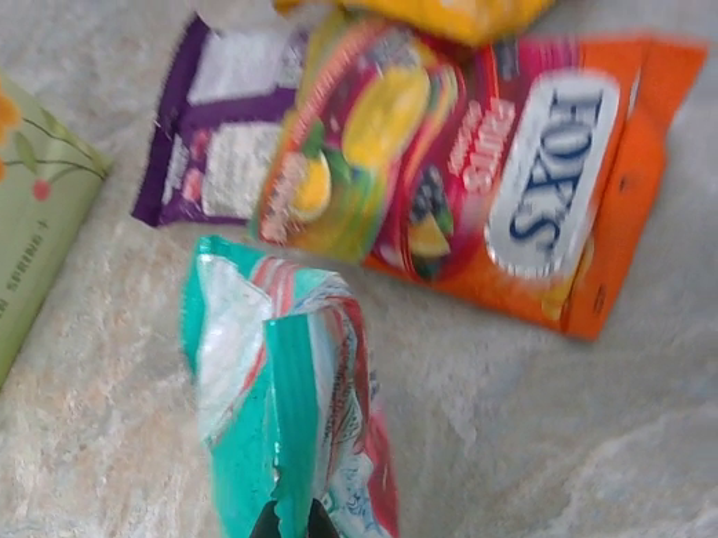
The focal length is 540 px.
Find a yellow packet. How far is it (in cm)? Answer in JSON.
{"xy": [465, 21], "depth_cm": 22.8}
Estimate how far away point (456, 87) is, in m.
0.234
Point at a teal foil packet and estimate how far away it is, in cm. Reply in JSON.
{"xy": [291, 420], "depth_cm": 7.7}
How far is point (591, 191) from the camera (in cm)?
21.4
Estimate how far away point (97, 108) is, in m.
0.414
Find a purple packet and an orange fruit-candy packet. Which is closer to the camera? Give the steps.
Purple packet: at (232, 82), depth: about 30.3 cm
Orange fruit-candy packet: at (489, 178), depth: about 22.0 cm
Comparison: 22.0 < 30.3
Answer: orange fruit-candy packet
